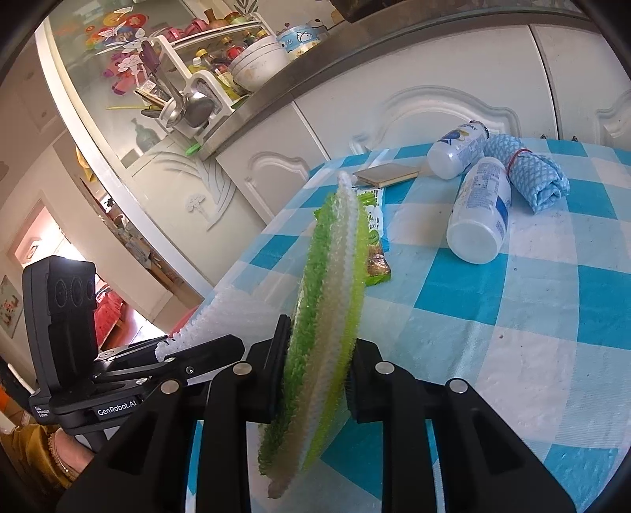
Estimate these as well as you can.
Question: Tell me if pixel (370, 358) is beyond 4 cm from the camera. Answer yes or no.
Answer: Yes

Question: Is pixel (117, 296) out past 800 cm from the camera? Answer yes or no.
Answer: No

Question: Estimate the true distance between pixel (133, 350) and pixel (271, 87). Use centimeters. Number only.
Answer: 42.9

Question: I'd like the distance from the camera to pixel (271, 87). Use centimeters. Number only.
Answer: 34.1

Question: Report the point-to-point distance between pixel (117, 296) and pixel (219, 343). Use centimeters. Number only.
Answer: 474.2

Question: Estimate the camera's range to pixel (346, 99). Use centimeters. Number only.
Answer: 32.1

